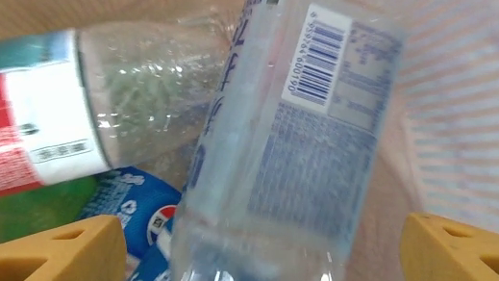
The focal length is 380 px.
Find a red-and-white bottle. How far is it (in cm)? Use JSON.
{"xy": [39, 126], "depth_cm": 13.3}
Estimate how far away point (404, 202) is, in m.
0.182
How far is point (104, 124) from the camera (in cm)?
14.2
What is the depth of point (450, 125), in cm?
14.1
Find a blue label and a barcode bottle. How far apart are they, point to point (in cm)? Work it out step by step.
Blue label: at (139, 222), depth ≈ 20.0 cm
Barcode bottle: at (308, 144), depth ≈ 11.4 cm
Gap across the image ≈ 9.4 cm
Depth gap = 20.0 - 11.4 = 8.6 cm
Distance = √(gap across the image² + depth gap²) = √(9.4² + 8.6²) = 12.7 cm
